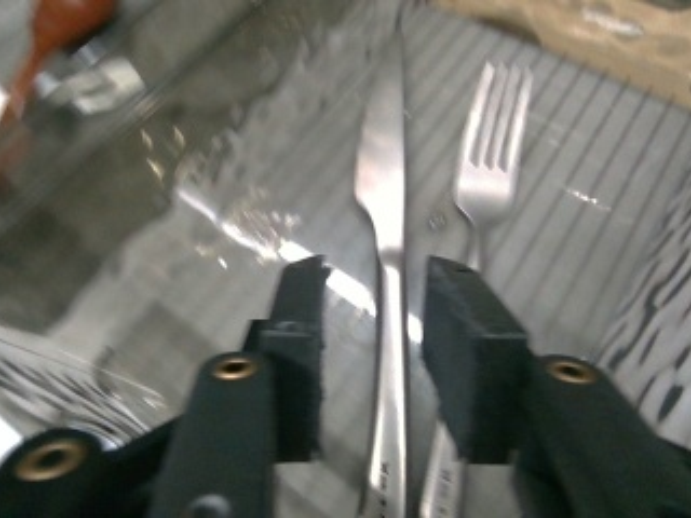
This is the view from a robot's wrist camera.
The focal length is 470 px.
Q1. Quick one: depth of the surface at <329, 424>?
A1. The distance from the camera to the surface at <329, 424> is 16.0 cm.

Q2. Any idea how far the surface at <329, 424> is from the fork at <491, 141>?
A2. distance from the surface at <329, 424> to the fork at <491, 141> is roughly 13.6 cm

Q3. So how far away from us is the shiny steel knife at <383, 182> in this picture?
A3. Relative to the camera, the shiny steel knife at <383, 182> sits at a depth of 19.6 cm.

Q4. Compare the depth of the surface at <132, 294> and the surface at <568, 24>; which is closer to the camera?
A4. In the depth comparison of the surface at <132, 294> and the surface at <568, 24>, the closer one is the surface at <132, 294>.

